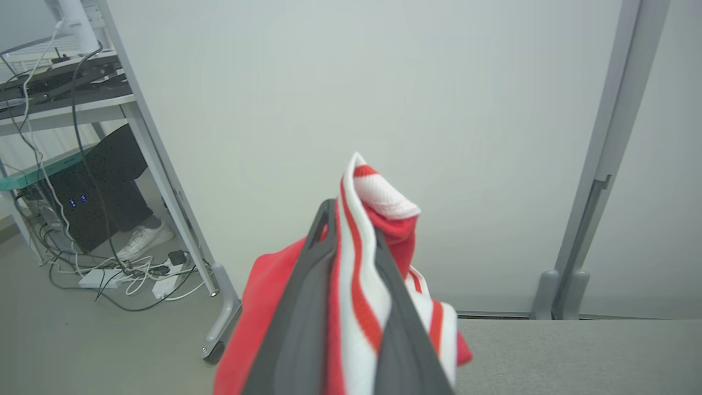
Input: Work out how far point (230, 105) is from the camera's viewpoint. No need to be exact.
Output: approx. 618 millimetres
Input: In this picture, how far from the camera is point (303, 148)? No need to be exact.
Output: approx. 635 millimetres
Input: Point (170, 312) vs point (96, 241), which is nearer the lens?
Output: point (170, 312)
